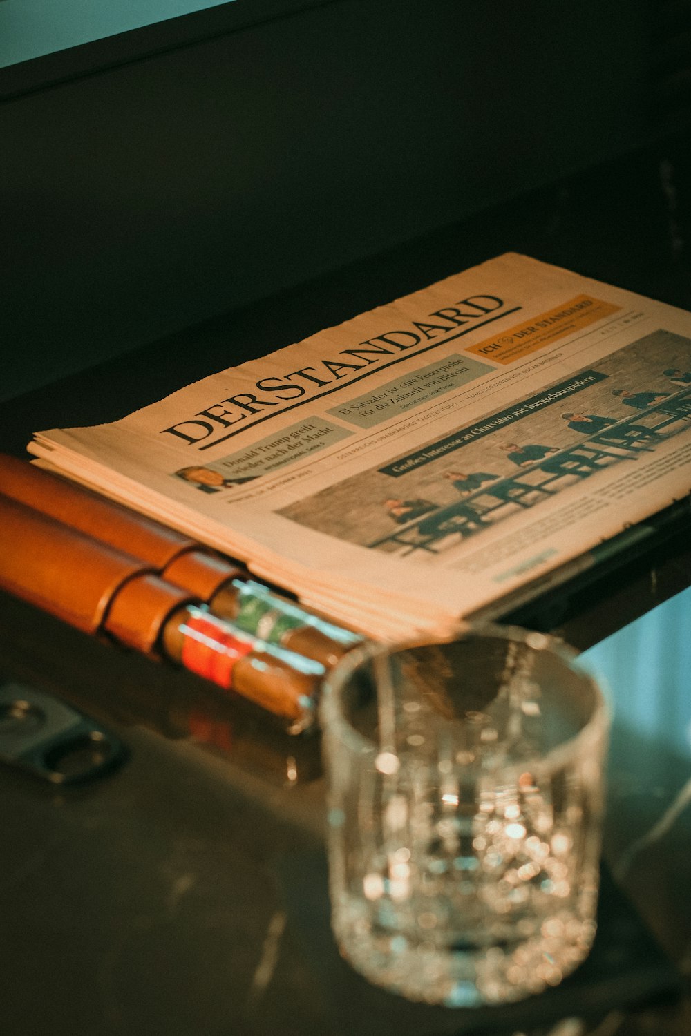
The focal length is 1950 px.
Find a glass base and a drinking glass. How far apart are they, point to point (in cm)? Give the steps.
Glass base: pixel (465, 963), depth ≈ 53.8 cm
Drinking glass: pixel (464, 812), depth ≈ 59.0 cm
Difference across the image ≈ 3.4 cm
Depth difference = 59.0 − 53.8 = 5.2 cm
Distance = √(difference across the image² + depth difference²) = √(3.4² + 5.2²) = 6.2 cm
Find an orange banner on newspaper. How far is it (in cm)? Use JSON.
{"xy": [543, 329], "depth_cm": 87.2}
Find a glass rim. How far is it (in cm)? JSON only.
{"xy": [458, 634], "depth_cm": 59.2}
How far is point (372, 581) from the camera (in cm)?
66.7
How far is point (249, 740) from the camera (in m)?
0.635
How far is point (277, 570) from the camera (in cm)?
68.4
